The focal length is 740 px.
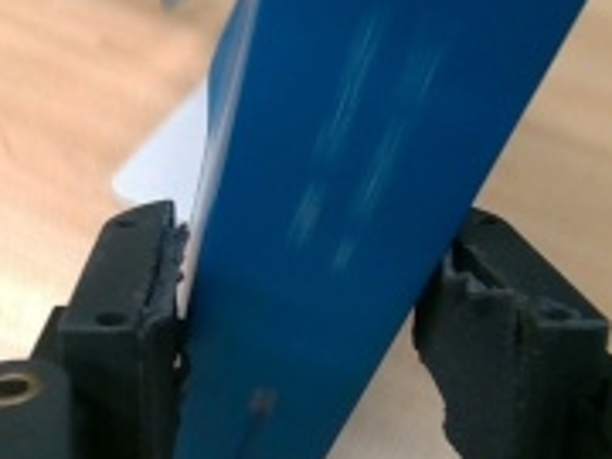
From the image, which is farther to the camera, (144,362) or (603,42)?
(603,42)

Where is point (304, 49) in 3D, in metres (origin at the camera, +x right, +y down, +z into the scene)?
(0.000, -0.017, 0.068)

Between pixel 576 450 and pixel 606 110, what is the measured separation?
0.227m

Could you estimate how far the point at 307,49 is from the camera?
6.8 centimetres

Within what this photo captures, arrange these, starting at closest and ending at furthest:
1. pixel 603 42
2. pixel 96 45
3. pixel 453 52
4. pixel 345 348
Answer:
pixel 453 52 → pixel 345 348 → pixel 96 45 → pixel 603 42

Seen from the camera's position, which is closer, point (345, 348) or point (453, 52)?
point (453, 52)

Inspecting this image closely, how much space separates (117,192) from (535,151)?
0.138 metres

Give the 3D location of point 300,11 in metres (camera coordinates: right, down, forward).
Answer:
(-0.001, -0.019, 0.066)

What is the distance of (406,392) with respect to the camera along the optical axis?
0.580ft

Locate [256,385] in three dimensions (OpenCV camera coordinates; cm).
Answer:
(-0.7, 2.0, 9.7)

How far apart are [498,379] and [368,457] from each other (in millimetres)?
91

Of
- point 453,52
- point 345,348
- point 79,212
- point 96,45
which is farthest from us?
point 96,45

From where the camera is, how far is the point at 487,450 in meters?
0.081

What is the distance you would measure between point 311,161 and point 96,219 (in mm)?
138

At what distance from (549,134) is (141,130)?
0.139 metres

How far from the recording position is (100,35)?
0.268 m

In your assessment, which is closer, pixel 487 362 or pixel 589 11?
pixel 487 362

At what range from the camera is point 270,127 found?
0.073m

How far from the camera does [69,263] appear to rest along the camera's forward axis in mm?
189

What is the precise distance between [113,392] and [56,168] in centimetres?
15.7

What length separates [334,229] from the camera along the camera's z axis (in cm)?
8.1

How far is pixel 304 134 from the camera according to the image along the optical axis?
0.074 meters

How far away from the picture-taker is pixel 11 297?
0.582 feet
